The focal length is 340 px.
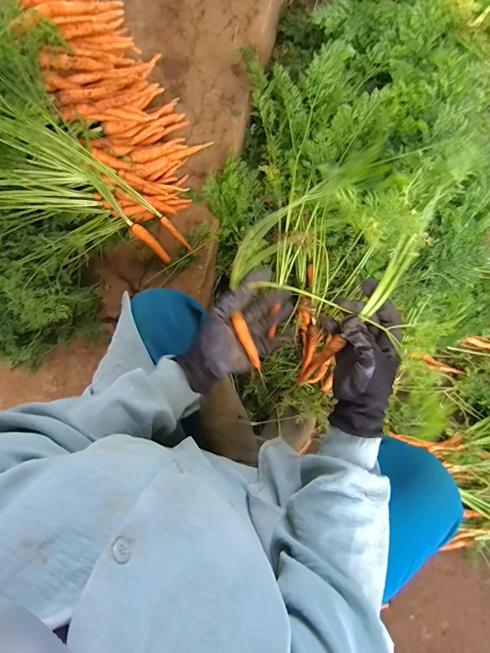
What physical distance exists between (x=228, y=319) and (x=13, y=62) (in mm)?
483

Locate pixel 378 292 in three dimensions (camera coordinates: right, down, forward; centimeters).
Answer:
(15.7, -4.0, 40.3)

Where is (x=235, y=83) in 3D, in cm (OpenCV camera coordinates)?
(-2.0, -52.7, 74.4)

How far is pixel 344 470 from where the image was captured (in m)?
0.37

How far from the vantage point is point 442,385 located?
73.2 centimetres

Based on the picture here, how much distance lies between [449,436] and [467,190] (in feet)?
1.51

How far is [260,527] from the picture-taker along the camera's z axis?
0.40 metres

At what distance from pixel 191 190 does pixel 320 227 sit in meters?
0.27

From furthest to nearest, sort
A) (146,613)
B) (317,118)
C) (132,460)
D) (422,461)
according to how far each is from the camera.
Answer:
(317,118)
(422,461)
(132,460)
(146,613)

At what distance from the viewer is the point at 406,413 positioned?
714 millimetres

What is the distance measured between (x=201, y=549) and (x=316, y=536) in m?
0.16

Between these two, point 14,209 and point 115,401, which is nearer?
point 115,401

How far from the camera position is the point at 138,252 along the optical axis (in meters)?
0.67

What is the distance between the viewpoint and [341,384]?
41.9 centimetres

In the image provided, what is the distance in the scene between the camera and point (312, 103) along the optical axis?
2.052 feet

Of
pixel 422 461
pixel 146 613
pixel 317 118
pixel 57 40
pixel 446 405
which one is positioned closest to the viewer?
pixel 146 613

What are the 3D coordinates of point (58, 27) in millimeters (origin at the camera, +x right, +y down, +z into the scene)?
(-284, -456, 523)

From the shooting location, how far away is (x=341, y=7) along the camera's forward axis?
2.353 feet

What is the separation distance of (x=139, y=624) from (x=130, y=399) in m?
0.24

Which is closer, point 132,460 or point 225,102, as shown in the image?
point 132,460

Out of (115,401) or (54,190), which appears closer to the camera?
(115,401)

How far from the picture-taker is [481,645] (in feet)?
2.08

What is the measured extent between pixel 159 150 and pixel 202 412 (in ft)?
1.62
